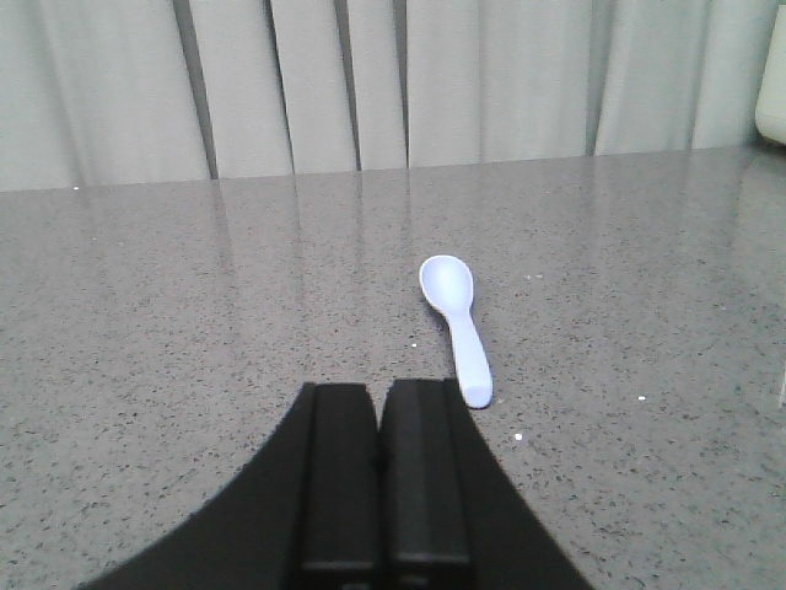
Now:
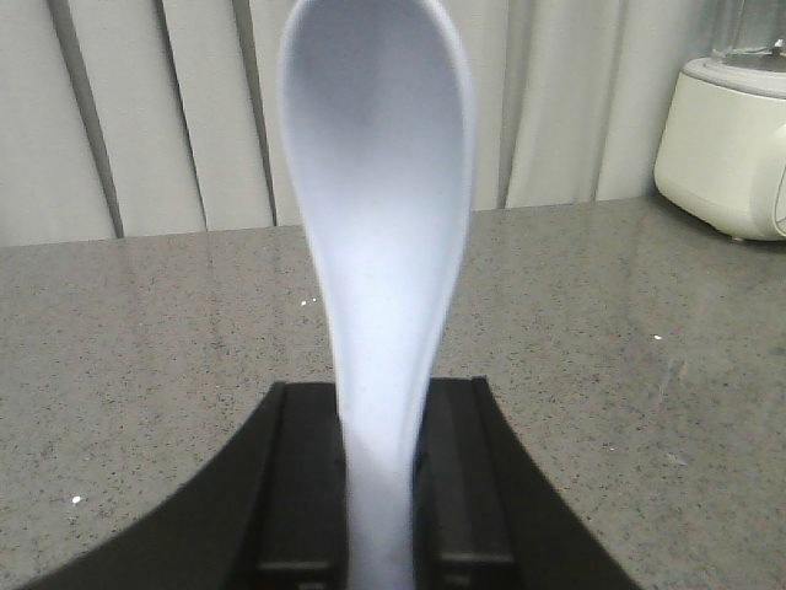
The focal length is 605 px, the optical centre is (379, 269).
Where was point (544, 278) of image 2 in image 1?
[639, 200]
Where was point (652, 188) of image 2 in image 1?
[754, 135]
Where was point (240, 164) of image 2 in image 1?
[327, 106]
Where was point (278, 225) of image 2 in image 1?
[361, 169]
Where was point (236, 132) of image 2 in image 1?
[325, 73]
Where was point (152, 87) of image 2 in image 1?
[250, 29]
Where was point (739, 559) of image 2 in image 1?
out of view
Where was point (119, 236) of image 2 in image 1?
[214, 177]
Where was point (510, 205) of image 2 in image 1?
[599, 152]
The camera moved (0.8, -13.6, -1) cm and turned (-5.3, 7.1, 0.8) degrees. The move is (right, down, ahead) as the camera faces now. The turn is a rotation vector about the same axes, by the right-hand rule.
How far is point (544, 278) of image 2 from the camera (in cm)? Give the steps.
Match in image 1: (639, 200)
Lens distortion: small
Without the rotation = (639, 200) rotated by (5.3, -7.1, -0.8) degrees = (556, 144)
Disparity in y = 144 − 278 = -134 px
Pixels from centre = 144 − 269 = -125 px
Depth = (focal length × move down − pixels from centre × move ahead) / disparity = (605 × (-13.6) − (-125) × (-1)) / (-134) = (-8228 − 125) / (-134) = -8353 / (-134) = 62.3 cm
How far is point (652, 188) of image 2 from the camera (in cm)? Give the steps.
Match in image 1: (754, 135)
Lens distortion: small
Without the rotation = (754, 135) rotated by (5.3, -7.1, -0.8) degrees = (663, 81)
Disparity in y = 81 − 188 = -107 px
Pixels from centre = 81 − 269 = -188 px
Depth = (focal length × move down − pixels from centre × move ahead) / disparity = (605 × (-13.6) − (-188) × (-1)) / (-107) = (-8228 − 188) / (-107) = -8416 / (-107) = 78.7 cm
